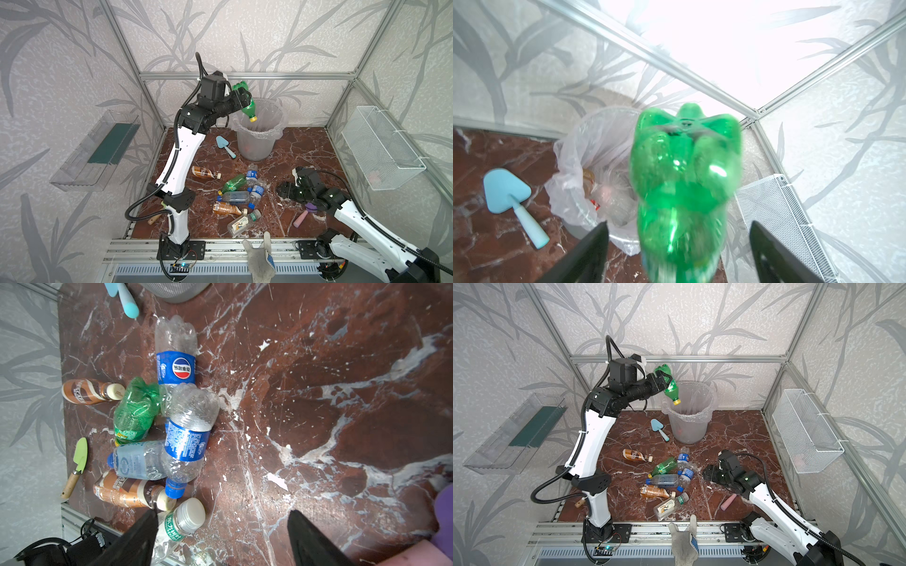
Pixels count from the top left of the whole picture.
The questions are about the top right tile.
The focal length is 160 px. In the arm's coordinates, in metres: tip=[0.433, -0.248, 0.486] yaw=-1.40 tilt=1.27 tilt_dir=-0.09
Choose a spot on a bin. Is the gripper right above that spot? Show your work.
Bin: at (568, 159)
Where the gripper would land: (550, 274)
Error right in the picture: about -0.067 m (measured parallel to the ground, though from here the point appears right of the landing spot)
Error up in the picture: about 0.119 m
Picture right, in the arm's axes = (cos(yaw), sin(yaw)) = (cos(-1.40), sin(-1.40)) = (0.170, -0.985)
Picture up, in the arm's axes = (-sin(yaw), cos(yaw)) = (0.985, 0.170)
Move = error right * picture right + error up * picture up = -0.067 * (0.170, -0.985) + 0.119 * (0.985, 0.170) = (0.106, 0.086) m
Goal = tip + move = (0.433, -0.248) + (0.106, 0.086) = (0.539, -0.162) m
Length of the move = sqrt(0.106^2 + 0.086^2) = 0.136 m
Lined up (within 0.02 m)? 0.136 >= 0.02, so no
